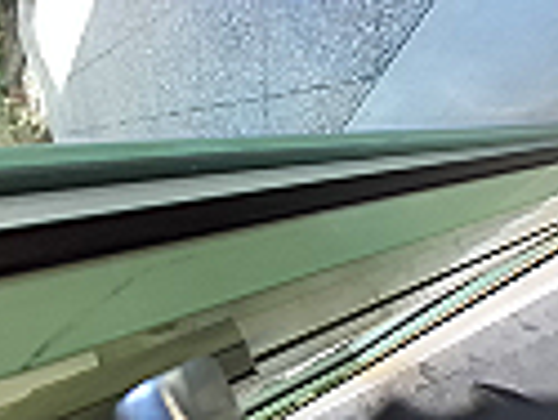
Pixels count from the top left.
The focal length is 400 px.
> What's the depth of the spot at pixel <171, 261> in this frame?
Around 16.2 centimeters.
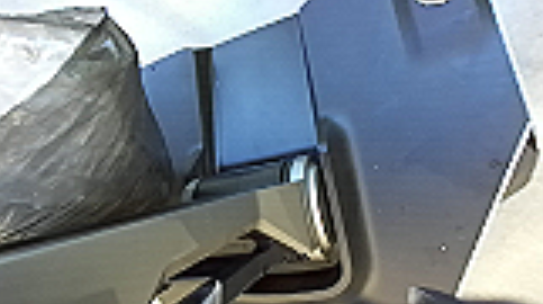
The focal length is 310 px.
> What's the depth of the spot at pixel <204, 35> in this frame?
Around 83.4 centimeters.
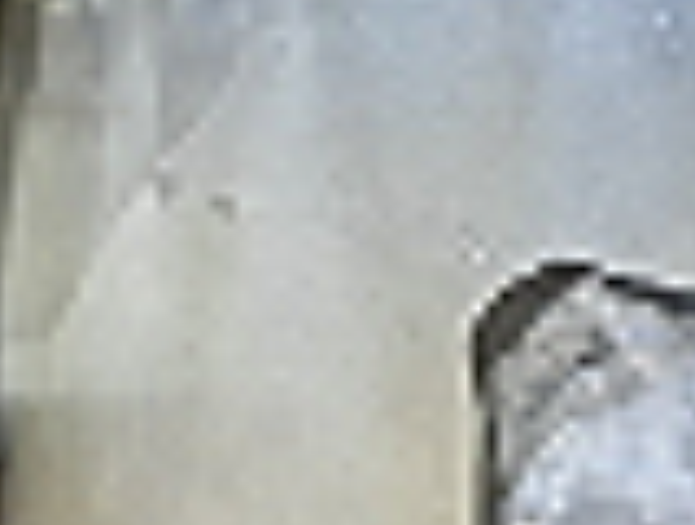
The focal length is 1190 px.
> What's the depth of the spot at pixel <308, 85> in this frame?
Around 225.9 centimeters.
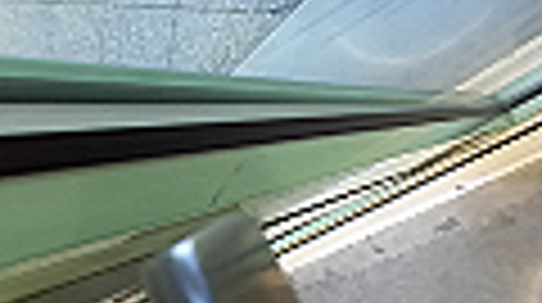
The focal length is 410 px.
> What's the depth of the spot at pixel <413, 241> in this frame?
Around 111.3 centimeters.
